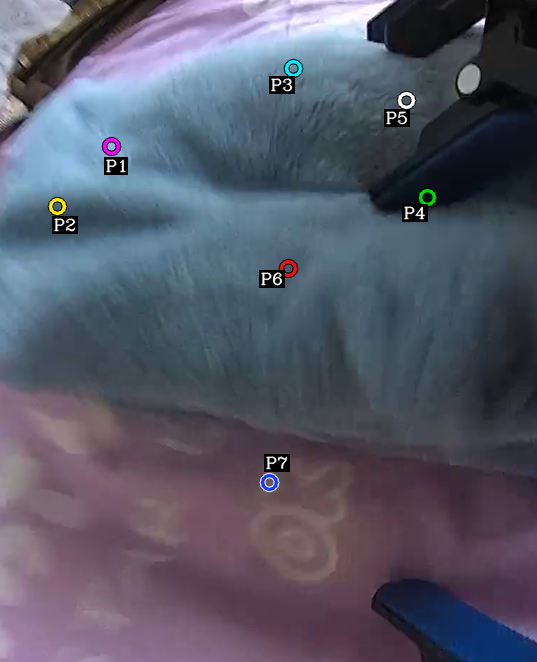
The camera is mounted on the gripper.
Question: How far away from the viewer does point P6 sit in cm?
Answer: 9.2 centimetres

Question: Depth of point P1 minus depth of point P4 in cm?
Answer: 2.7 centimetres

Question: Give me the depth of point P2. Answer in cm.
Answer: 10.8 centimetres

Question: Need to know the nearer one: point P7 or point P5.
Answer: Point P5

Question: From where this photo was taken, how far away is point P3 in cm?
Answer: 10.8 centimetres

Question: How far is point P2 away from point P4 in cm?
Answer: 9.4 centimetres

